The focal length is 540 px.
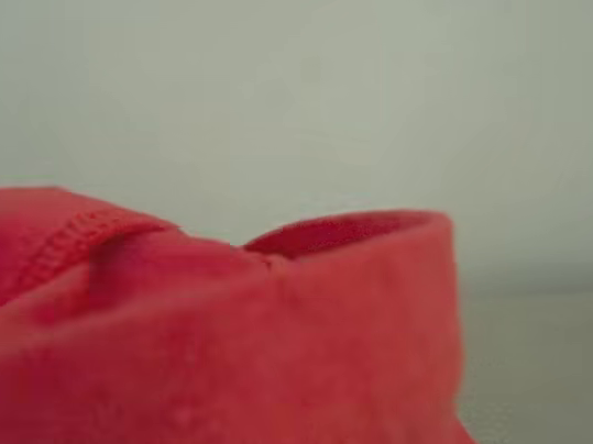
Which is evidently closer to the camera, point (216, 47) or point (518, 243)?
point (216, 47)

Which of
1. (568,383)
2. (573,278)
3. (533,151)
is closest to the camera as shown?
(568,383)

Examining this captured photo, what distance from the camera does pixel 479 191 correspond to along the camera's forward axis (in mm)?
468

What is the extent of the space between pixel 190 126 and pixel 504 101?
9.43 inches

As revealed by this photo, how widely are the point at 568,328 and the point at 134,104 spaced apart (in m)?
0.336

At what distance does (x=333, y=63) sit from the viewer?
37.6 cm

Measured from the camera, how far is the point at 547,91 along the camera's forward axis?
0.424 metres

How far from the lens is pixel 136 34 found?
34.0cm

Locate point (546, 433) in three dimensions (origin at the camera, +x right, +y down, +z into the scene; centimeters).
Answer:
(13.3, 11.2, 27.1)

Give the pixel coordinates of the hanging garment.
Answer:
(124, 434)

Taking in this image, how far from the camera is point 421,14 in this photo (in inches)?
14.55

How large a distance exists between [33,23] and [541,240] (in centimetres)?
46.0

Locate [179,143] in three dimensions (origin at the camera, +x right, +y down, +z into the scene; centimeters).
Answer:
(-8.2, -5.5, 38.5)

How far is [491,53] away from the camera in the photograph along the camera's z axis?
0.395 metres

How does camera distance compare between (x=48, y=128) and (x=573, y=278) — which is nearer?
(x=48, y=128)

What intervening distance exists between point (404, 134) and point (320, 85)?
8.1 cm

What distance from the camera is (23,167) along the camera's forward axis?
37.0 centimetres

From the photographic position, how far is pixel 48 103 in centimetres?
35.1
